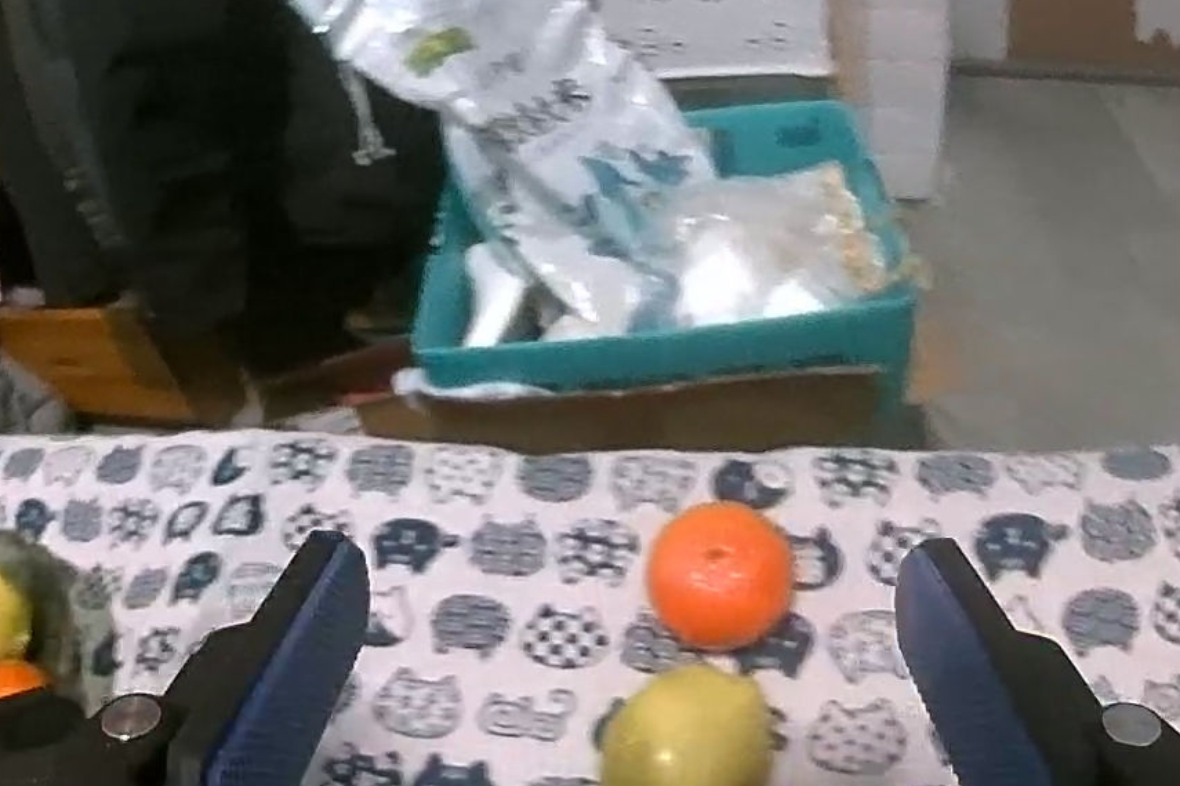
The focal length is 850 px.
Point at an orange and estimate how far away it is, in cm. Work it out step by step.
Location: (721, 568)
Edge pixels: (647, 576), (792, 576)
Apparent size = 792 - 647 = 145 px
Real size ≈ 6.4 cm
Depth = focal length × real size / apparent size = 850 × 6.4 / 145 = 37.5 cm
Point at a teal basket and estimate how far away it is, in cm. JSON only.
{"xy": [751, 138], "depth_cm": 75.0}
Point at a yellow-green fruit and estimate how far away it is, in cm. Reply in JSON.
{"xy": [690, 742], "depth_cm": 29.6}
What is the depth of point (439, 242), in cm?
66.2
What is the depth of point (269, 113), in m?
0.681
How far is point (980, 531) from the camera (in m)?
0.381
